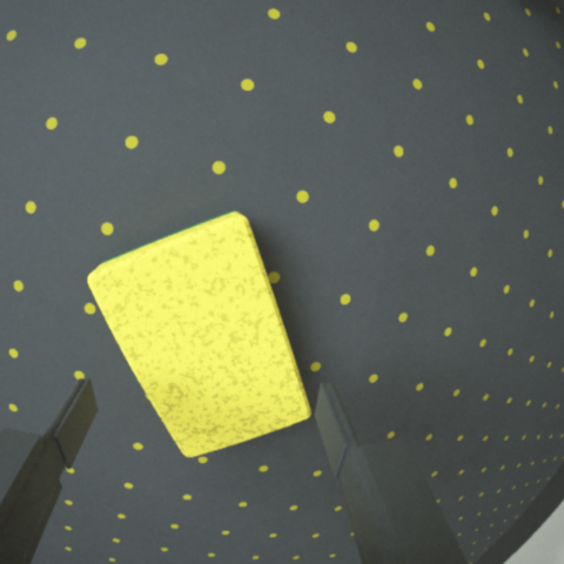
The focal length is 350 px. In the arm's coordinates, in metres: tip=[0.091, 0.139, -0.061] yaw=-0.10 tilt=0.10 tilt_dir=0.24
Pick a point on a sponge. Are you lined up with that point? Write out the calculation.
Sponge: pixel (203, 334)
Where the gripper would land: (202, 365)
Gap right in the image ~ 0.001 m
Gap up in the image ~ 0.016 m
Image right, in the arm's axes = (cos(yaw), sin(yaw)) = (cos(-0.10), sin(-0.10)) = (0.995, -0.100)
Image up, in the arm's axes = (-sin(yaw), cos(yaw)) = (0.100, 0.995)
Move = gap right * image right + gap up * image up = 0.001 * (0.995, -0.100) + 0.016 * (0.100, 0.995) = (0.003, 0.016) m
Target = tip + move = (0.091, 0.139) + (0.003, 0.016) = (0.094, 0.155) m
Distance to move = sqrt(0.003**2 + 0.016**2) = 0.016 m
Lined up (within 0.02 m)? 0.016 < 0.02, so yes
